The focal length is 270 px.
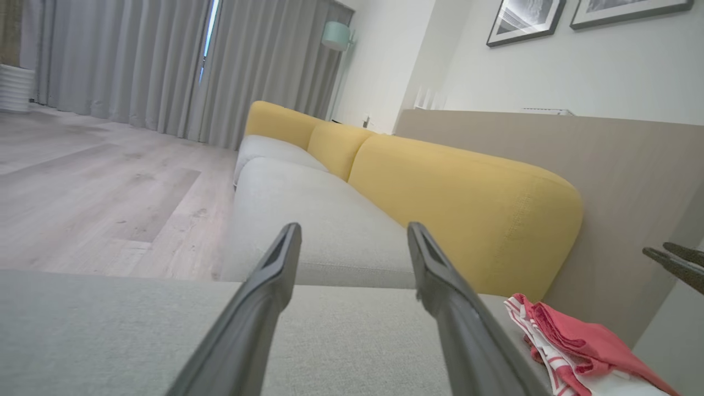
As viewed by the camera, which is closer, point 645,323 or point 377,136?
point 645,323

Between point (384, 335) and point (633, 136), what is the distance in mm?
918

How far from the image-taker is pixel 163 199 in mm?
1377

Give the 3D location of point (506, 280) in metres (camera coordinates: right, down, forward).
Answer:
(0.415, 0.191, 0.713)

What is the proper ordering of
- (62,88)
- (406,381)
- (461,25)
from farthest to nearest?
1. (62,88)
2. (461,25)
3. (406,381)

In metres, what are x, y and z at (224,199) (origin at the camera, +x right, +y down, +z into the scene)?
(-0.778, -0.060, 1.648)

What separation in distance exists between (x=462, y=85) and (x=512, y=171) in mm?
1248

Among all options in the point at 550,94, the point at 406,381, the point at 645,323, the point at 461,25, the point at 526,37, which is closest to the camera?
the point at 406,381

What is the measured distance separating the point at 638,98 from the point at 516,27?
76.6 centimetres

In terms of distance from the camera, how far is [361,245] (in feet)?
2.131

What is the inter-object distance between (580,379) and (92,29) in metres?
4.129

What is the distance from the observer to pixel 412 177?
1079 millimetres

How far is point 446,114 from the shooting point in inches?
56.90

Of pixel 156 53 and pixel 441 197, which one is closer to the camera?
pixel 441 197

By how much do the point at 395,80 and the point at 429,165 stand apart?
128.0cm

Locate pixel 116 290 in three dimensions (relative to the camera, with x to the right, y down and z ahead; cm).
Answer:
(-25.3, 8.7, 28.0)

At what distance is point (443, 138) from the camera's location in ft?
4.714

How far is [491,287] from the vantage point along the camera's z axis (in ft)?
2.354

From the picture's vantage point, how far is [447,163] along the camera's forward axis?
932mm

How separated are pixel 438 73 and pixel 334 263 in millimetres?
1793

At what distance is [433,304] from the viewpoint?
0.266 feet

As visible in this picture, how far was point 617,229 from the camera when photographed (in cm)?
71.1

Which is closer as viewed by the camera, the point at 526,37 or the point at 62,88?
the point at 526,37
